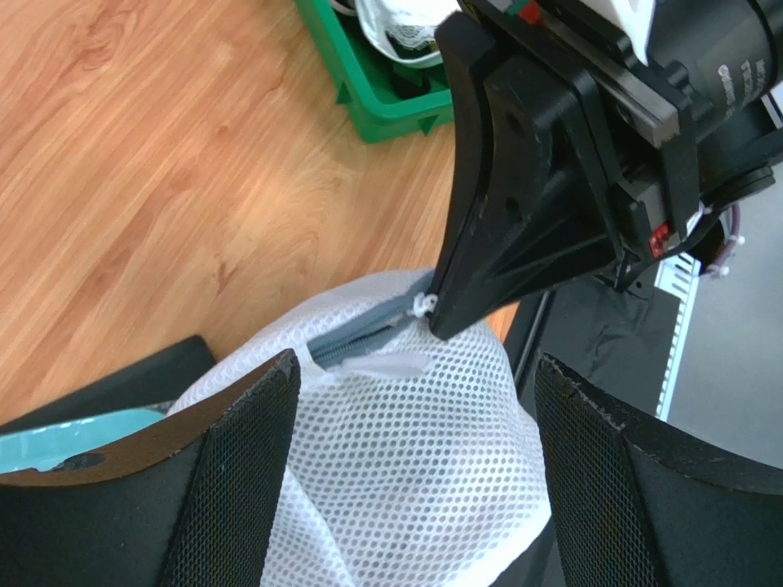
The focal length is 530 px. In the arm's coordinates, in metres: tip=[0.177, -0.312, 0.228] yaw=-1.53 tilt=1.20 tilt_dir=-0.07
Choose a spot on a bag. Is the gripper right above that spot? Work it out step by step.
Bag: at (413, 506)
Spot straight below the gripper: (361, 398)
Gap right in the image ≈ 0.023 m
Gap up in the image ≈ -0.043 m
Image right, in the arm's axes = (cos(yaw), sin(yaw)) = (cos(-1.53), sin(-1.53)) = (0.041, -0.999)
Image up, in the arm's axes = (-sin(yaw), cos(yaw)) = (0.999, 0.041)
Move = gap right · image right + gap up · image up = 0.023 · (0.041, -0.999) + (-0.043) · (0.999, 0.041) = (-0.042, -0.025) m
Goal = tip + move = (0.177, -0.312) + (-0.042, -0.025) = (0.135, -0.337) m
Length of the move = √((-0.042)² + (-0.025)²) = 0.049 m
Lined up (within 0.02 m)? 0.049 ≥ 0.02, so no
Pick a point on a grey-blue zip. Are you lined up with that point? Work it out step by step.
Grey-blue zip: at (373, 328)
Spot straight below the gripper: (361, 398)
Gap right in the image ≈ -0.001 m
Gap up in the image ≈ 0.024 m
Image right, in the arm's axes = (cos(yaw), sin(yaw)) = (cos(-1.53), sin(-1.53)) = (0.041, -0.999)
Image up, in the arm's axes = (-sin(yaw), cos(yaw)) = (0.999, 0.041)
Move = gap right · image right + gap up · image up = -0.001 · (0.041, -0.999) + 0.024 · (0.999, 0.041) = (0.024, 0.002) m
Goal = tip + move = (0.177, -0.312) + (0.024, 0.002) = (0.201, -0.310) m
Length of the move = √(0.024² + 0.002²) = 0.024 m
Lined up (within 0.02 m)? 0.024 ≥ 0.02, so no
